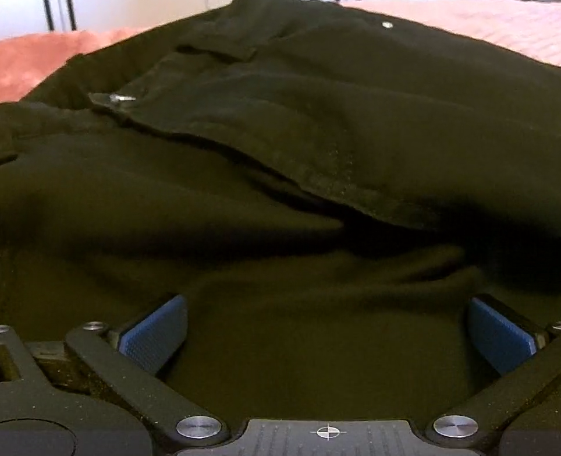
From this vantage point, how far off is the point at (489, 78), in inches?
About 7.5 in
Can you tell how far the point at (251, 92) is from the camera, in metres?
About 0.193 m
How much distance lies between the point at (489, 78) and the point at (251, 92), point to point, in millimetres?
About 116 mm
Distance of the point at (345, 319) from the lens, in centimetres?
About 13.2 cm
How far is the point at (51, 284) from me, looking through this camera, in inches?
About 5.4 in
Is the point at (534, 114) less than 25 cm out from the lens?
Yes
